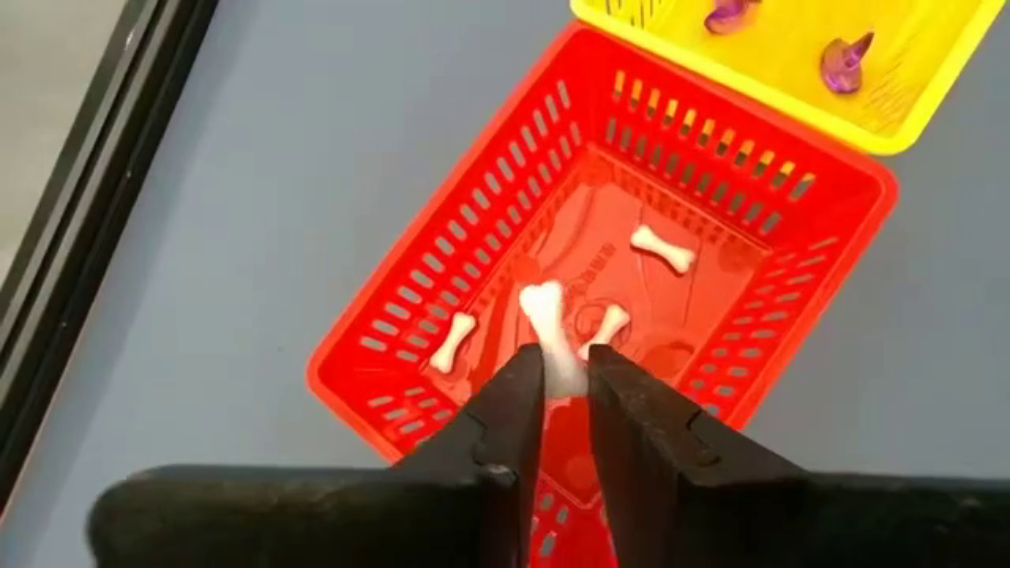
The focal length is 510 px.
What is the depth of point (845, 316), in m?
0.187
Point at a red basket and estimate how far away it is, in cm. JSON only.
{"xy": [622, 144], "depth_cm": 20.8}
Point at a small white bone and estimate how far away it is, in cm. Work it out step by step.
Pixel: (647, 242)
Edge pixels: (635, 233), (689, 264)
Apparent size = √((689 - 635)² + (264 - 233)²) = 62 px
Real size ≈ 2.4 cm
Distance = focal length × real size / apparent size = 510 × 2.4 / 62 = 19.7 cm
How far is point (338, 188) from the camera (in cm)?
24.1
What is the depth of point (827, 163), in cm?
14.9
